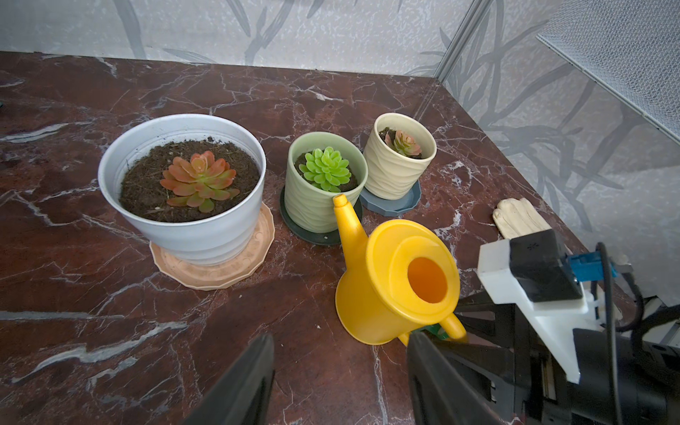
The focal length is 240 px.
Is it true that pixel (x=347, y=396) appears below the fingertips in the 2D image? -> Yes.
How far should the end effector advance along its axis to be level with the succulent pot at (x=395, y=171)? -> Approximately 0.278 m.
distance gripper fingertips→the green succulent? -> Approximately 0.222 m.
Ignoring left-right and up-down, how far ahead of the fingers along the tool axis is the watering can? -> Approximately 0.082 m.
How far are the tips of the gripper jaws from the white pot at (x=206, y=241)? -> Approximately 0.168 m.
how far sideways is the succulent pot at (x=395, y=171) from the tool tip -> Right by 0.085 m.
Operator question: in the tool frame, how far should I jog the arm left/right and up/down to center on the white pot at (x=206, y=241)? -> Left by 0.117 m, then down by 0.030 m.
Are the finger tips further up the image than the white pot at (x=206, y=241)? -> No.
